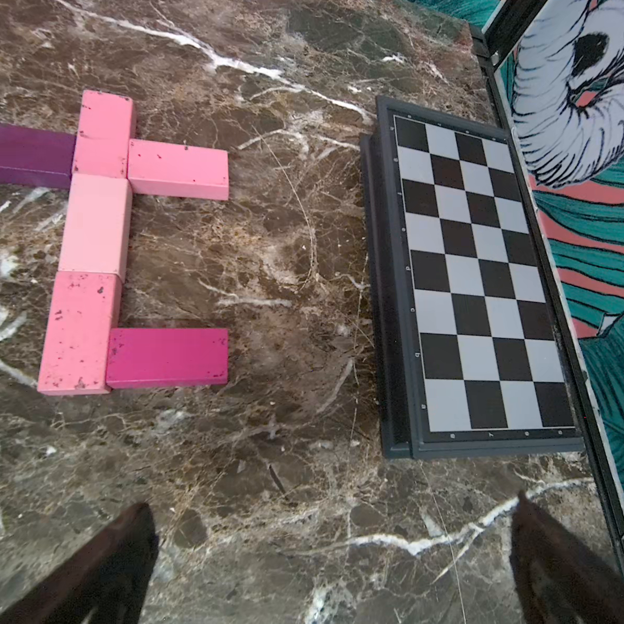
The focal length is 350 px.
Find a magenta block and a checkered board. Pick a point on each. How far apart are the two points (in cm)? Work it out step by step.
Magenta block: pixel (154, 357), depth ~ 19.2 cm
Checkered board: pixel (484, 371), depth ~ 22.8 cm
Offset across the image ~ 19.5 cm
Depth offset = 22.8 - 19.2 = 3.6 cm
Straight-line distance = sqrt(offset across the image**2 + depth offset**2) = sqrt(19.5**2 + 3.6**2) = 19.8 cm
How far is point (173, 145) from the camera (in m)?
0.233
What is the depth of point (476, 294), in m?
0.246
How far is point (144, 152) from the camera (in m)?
0.225
